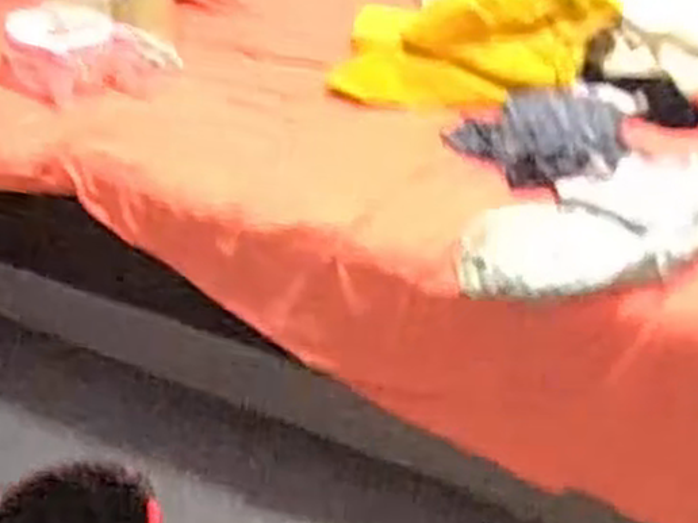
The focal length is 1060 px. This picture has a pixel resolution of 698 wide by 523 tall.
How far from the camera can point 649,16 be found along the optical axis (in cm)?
220.0

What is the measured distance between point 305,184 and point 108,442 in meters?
0.70

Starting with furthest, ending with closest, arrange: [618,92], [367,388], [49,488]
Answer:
[618,92] → [367,388] → [49,488]

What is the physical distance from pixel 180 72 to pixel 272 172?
50.5 cm

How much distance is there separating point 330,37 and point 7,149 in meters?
0.74

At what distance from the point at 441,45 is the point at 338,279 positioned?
0.56m

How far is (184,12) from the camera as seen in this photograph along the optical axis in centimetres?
235.9

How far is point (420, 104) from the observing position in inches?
76.51

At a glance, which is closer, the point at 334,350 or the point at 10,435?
the point at 334,350

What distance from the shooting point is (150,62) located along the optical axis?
2120 millimetres

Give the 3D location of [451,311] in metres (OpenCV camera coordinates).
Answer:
(0.151, 0.075, 1.583)

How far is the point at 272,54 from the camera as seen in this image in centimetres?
226.5

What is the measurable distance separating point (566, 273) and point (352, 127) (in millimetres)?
576

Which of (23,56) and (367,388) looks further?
(23,56)

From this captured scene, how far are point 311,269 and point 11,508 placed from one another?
0.57m

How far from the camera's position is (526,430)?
160.7 centimetres

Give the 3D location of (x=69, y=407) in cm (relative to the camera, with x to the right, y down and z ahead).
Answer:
(-54.7, 28.6, 205.2)

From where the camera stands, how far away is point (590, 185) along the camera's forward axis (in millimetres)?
1639

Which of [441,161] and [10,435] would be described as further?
[10,435]

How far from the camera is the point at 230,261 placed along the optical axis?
5.503 feet

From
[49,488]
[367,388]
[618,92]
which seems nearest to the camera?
[49,488]

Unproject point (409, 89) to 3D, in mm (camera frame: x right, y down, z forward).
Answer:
(110, -317, 1992)

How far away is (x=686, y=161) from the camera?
1.73 metres
